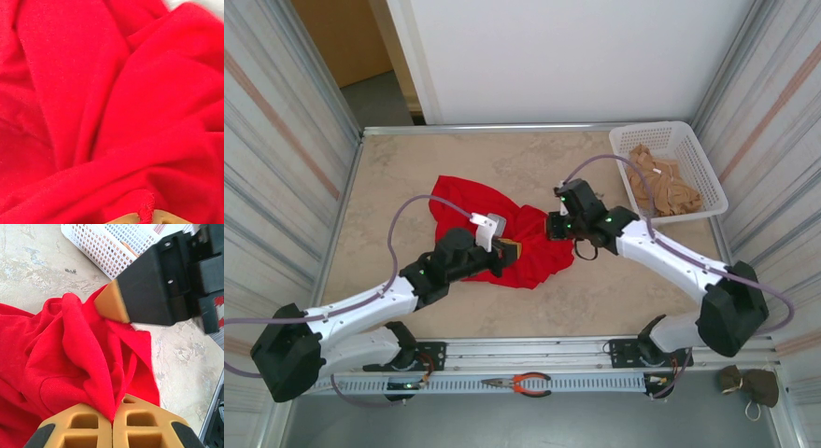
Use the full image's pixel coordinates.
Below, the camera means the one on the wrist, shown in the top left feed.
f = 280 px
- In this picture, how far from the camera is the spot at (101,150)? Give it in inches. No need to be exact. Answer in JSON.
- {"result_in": 8}
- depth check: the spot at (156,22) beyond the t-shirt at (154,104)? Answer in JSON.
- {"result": true}
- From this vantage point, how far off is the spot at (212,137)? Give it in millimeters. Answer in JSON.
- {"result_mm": 129}
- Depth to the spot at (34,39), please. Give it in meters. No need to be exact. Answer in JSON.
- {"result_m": 0.30}
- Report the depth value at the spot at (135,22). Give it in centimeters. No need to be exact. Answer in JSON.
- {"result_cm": 25}
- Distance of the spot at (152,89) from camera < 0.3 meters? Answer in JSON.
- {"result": true}
